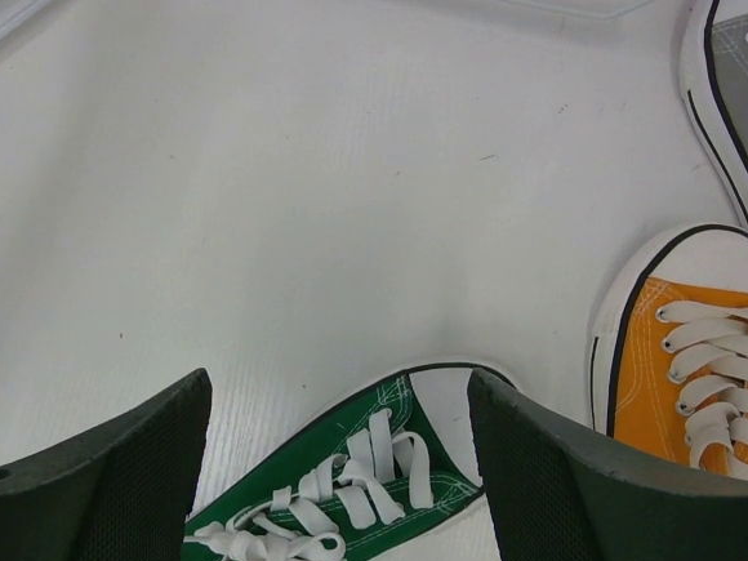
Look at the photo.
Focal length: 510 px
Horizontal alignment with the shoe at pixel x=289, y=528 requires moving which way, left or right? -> Left.
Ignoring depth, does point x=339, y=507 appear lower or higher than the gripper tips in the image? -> In the image, point x=339, y=507 appears lower than the gripper tips.
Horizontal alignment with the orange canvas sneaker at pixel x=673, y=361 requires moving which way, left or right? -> Right.
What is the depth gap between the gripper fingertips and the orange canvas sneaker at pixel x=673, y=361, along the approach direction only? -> Roughly 0.068 meters ahead of the tips.
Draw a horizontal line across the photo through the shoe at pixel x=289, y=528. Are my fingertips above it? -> Yes.
